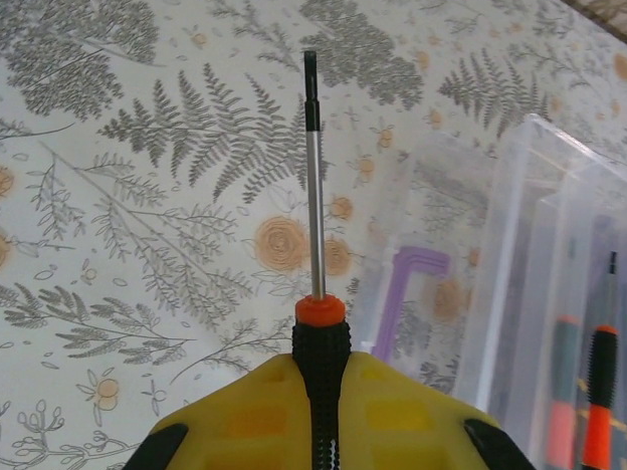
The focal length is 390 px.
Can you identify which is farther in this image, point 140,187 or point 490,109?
point 490,109

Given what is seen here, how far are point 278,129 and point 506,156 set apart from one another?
16.0cm

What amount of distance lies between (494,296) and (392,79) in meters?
0.23

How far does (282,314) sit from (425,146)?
0.20 metres

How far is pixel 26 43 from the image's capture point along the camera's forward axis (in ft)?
0.78

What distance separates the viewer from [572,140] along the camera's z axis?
8.81 inches

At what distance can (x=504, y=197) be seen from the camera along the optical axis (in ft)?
0.68

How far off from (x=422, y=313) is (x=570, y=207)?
135 millimetres

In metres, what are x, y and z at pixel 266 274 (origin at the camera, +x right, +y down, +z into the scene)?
(-0.033, 0.028, 0.275)

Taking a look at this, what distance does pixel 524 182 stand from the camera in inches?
7.99

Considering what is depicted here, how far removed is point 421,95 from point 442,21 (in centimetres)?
9.3

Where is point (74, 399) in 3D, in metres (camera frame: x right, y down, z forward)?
(-0.135, 0.093, 0.220)

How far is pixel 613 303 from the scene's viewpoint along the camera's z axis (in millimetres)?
237

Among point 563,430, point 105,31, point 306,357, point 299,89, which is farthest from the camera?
point 299,89

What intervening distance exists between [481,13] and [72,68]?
391mm

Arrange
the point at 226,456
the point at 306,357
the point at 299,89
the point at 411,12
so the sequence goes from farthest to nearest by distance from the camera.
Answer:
the point at 411,12
the point at 299,89
the point at 306,357
the point at 226,456

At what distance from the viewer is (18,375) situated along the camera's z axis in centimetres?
21.2

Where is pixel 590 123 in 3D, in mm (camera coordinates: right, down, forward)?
(329, -133, 455)

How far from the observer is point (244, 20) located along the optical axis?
29.9cm

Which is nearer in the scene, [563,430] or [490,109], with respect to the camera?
[563,430]

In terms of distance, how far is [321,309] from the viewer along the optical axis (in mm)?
82

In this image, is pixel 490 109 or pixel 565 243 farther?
pixel 490 109

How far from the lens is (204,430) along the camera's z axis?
0.225 feet
